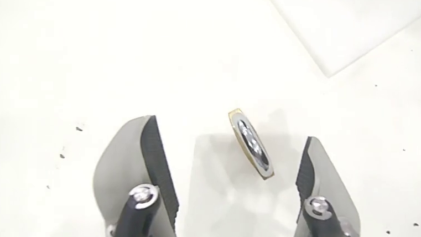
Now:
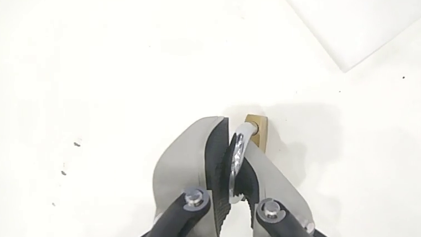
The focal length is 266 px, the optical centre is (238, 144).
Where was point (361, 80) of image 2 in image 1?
[341, 86]
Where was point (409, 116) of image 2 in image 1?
[380, 118]
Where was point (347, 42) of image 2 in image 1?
[330, 53]
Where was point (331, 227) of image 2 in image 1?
hidden
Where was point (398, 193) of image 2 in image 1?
[370, 186]
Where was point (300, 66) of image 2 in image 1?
[290, 70]
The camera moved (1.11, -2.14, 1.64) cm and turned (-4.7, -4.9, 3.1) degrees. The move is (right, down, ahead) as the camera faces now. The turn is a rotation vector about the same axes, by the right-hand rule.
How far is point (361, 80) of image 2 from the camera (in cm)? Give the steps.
Match in image 1: (341, 86)
Lens distortion: small
With the camera's turn undone = (341, 86) rotated by (4.7, 4.9, -3.1) degrees = (367, 53)
Shift in y = 53 - 80 = -27 px
Pixels from centre = 53 - 144 = -91 px
Depth = (focal length * move down - pixels from centre * move ahead) / shift = (266 * (-2.14) - (-91) * 1.64) / (-27) = (-569.24 - (-149.24)) / (-27) = -420 / (-27) = 15.6 cm
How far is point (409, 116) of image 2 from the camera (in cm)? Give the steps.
Match in image 1: (380, 118)
Lens distortion: small
With the camera's turn undone = (380, 118) rotated by (4.7, 4.9, -3.1) degrees = (410, 85)
Shift in y = 85 - 116 = -31 px
Pixels from centre = 85 - 144 = -59 px
Depth = (focal length * move down - pixels from centre * move ahead) / shift = (266 * (-2.14) - (-59) * 1.64) / (-31) = (-569.24 - (-96.76)) / (-31) = -472.48 / (-31) = 15.2 cm
